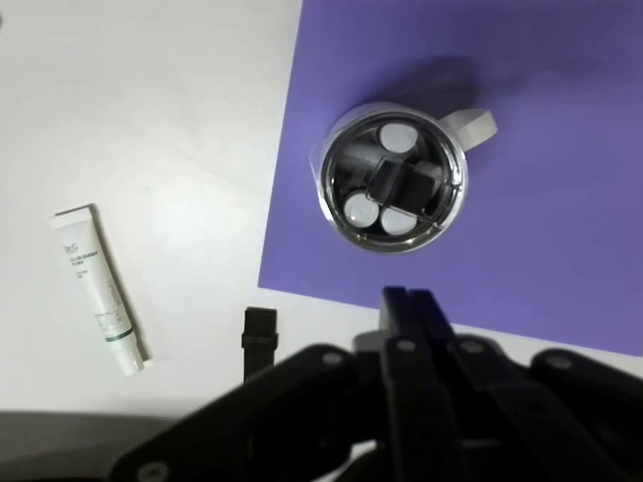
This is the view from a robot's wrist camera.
- In this photo, which edge of the cup faces toward the slim white tube: left or right?
= left
- When adding a border on one side to centre the slim white tube, which side gets the border, right or left?
= left
- If the picture were flipped upside down, would the handle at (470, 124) be below the slim white tube?
= yes
- To reach the handle from the image centre, should the gripper move towards or away from the image's right edge?
= towards
